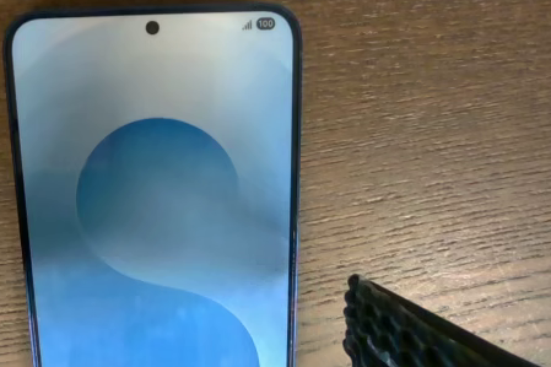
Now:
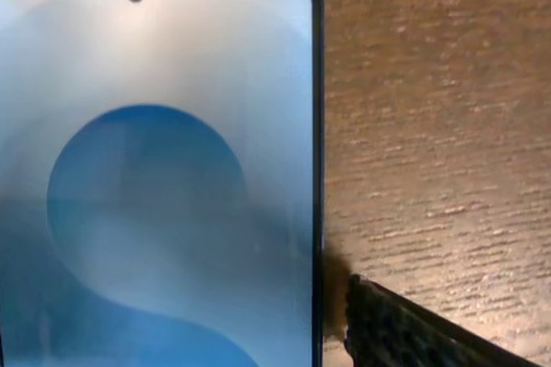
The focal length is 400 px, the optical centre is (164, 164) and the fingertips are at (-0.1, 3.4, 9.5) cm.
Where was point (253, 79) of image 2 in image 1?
[245, 99]
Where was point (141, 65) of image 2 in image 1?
[156, 86]
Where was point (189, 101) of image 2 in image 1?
[195, 116]
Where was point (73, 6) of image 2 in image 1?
[101, 37]
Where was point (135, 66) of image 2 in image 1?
[151, 87]
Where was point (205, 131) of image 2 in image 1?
[207, 140]
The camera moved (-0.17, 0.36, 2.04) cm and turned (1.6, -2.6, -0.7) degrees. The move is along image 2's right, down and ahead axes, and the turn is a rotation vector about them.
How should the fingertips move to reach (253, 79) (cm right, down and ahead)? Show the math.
In image 1: (245, 99)
Lens distortion: small
Corrected for the turn = (245, 99) rotated by (-1.6, 2.6, 0.7) degrees = (264, 111)
Parallax in y = 111 - 79 = 32 px
Pixels from centre = 111 - 164 = -53 px
Depth = (focal length * move down - pixels from centre * move ahead) / parallax = (400 * 0.36 - (-53) * 2.04) / 32 = (144 - (-108.12)) / 32 = 252.12 / 32 = 7.9 cm
Right of the camera = (x - centre x) * depth / focal length = (253 - 164) * 7.9 / 400 = 1.8 cm
Down from the camera = (y - centre y) * depth / focal length = (79 - 164) * 7.9 / 400 = -1.7 cm
Offset = (right, down, depth) - fingertips = (1.8, -1.7, 7.9) - (-0.1, 3.4, 9.5) = (1.9, -5.1, -1.6) cm
Between the fingers? no
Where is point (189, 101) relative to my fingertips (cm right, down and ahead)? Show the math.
In image 1: (195, 116)
Lens distortion: small
Corrected for the turn = (195, 116) rotated by (-1.6, 2.6, 0.7) degrees = (214, 128)
Parallax in y = 128 - 101 = 27 px
Pixels from centre = 128 - 164 = -36 px
Depth = (focal length * move down - pixels from centre * move ahead) / parallax = (400 * 0.36 - (-36) * 2.04) / 27 = (144 - (-73.44)) / 27 = 217.44 / 27 = 8.1 cm
Right of the camera = (x - centre x) * depth / focal length = (189 - 164) * 8.1 / 400 = 0.5 cm
Down from the camera = (y - centre y) * depth / focal length = (101 - 164) * 8.1 / 400 = -1.3 cm
Offset = (right, down, depth) - fingertips = (0.5, -1.3, 8.1) - (-0.1, 3.4, 9.5) = (0.6, -4.7, -1.4) cm
Between the fingers? no
